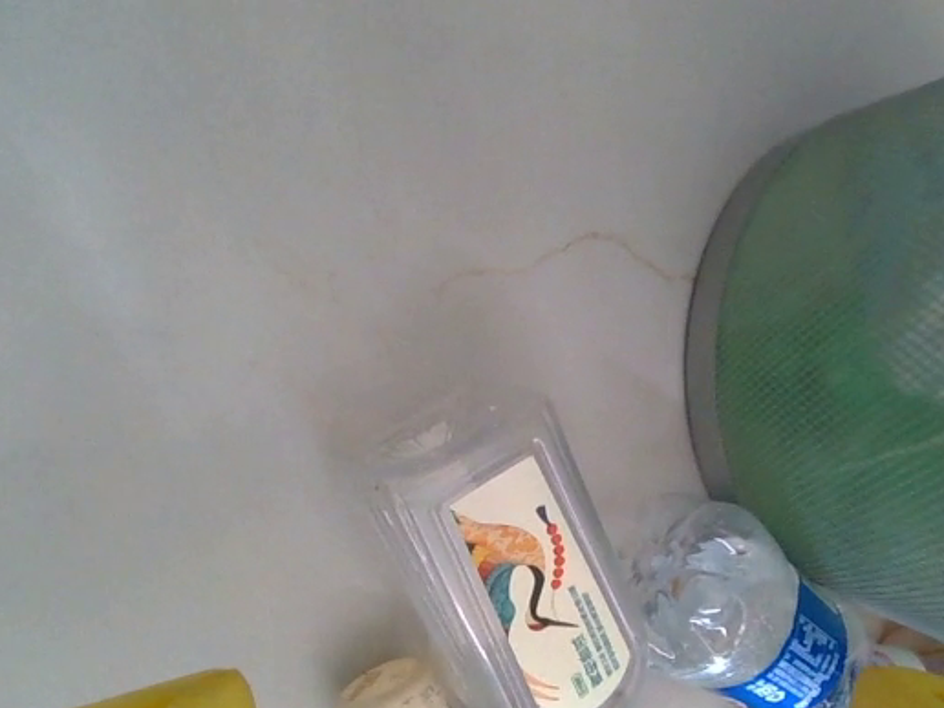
Does the bottle located at column 740, row 626 measure less than 1.2 in in width? Return a boolean.
Answer: False
Going from the blue label located at column 804, row 675 to the bottle located at column 740, row 626, what are the camera-frame left/right, up/down and forward/back distances? Give it in inches.
Answer: Left by 1.1 in, up by 0.9 in, back by 0.9 in
